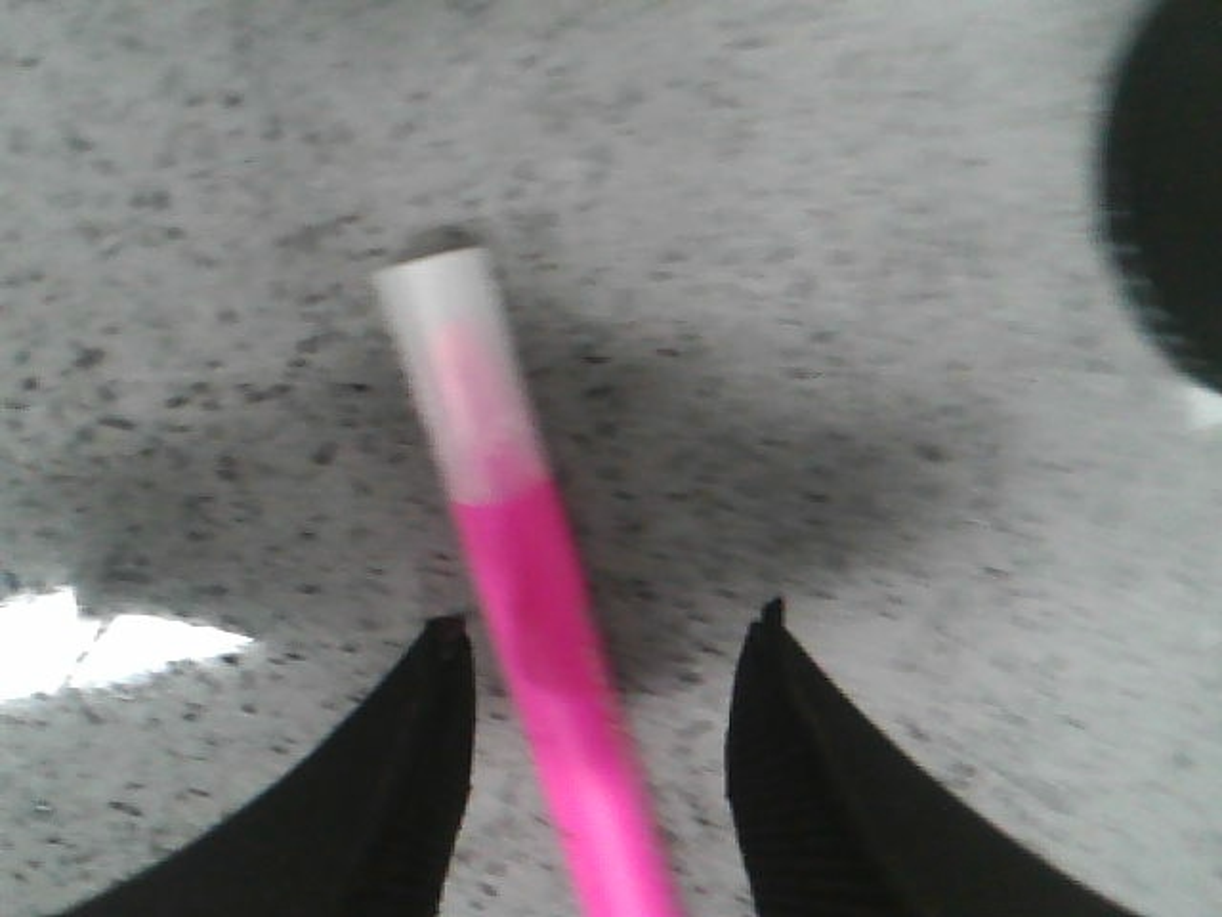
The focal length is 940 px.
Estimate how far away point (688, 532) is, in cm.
15.6
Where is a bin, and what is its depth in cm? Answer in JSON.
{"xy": [1169, 191], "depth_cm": 15.9}
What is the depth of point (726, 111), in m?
0.149
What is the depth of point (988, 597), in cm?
17.1
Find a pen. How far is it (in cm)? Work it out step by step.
Position in the image: (535, 631)
Endpoints: (481, 608), (583, 575)
Size in the image = sqrt((583 - 481)^2 + (608 - 575)^2) = 107 px
Physical size: about 1.6 cm
Depth = focal length * physical size / size in the image = 940 * 1.6 / 107 = 14.1 cm
